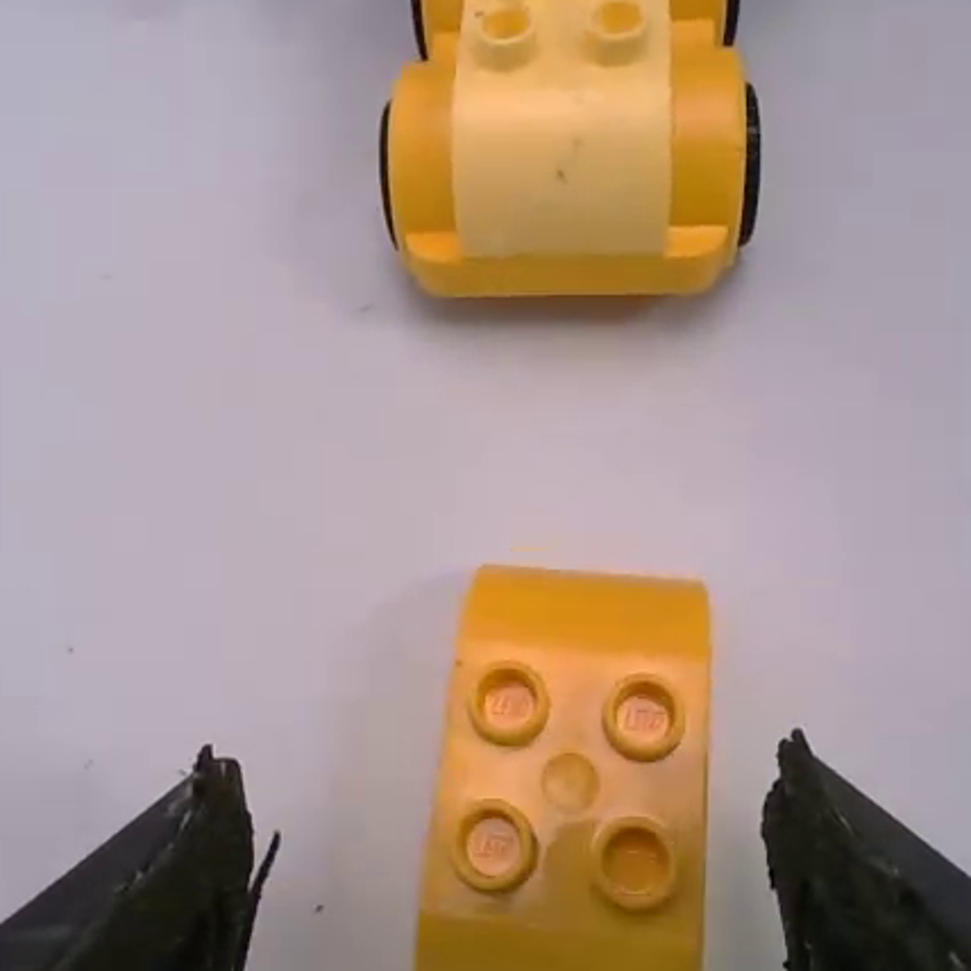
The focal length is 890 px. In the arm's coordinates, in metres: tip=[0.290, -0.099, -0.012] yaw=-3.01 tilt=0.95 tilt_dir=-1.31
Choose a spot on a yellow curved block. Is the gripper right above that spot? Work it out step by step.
Yellow curved block: at (561, 904)
Where the gripper would land: (507, 815)
Gap right in the picture ≈ 0.006 m
Gap up in the picture ≈ -0.009 m
Picture right, in the arm's axes = (cos(yaw), sin(yaw)) = (cos(-3.01), sin(-3.01)) = (-0.991, -0.131)
Picture up, in the arm's axes = (-sin(yaw), cos(yaw)) = (0.131, -0.991)
Move = gap right * picture right + gap up * picture up = 0.006 * (-0.991, -0.131) + (-0.009) * (0.131, -0.991) = (-0.007, 0.008) m
Target = tip + move = (0.290, -0.099) + (-0.007, 0.008) = (0.283, -0.091) m
Distance to move = sqrt((-0.007)^2 + 0.008^2) = 0.011 m
Lined up (within 0.02 m)? 0.011 < 0.02, so yes
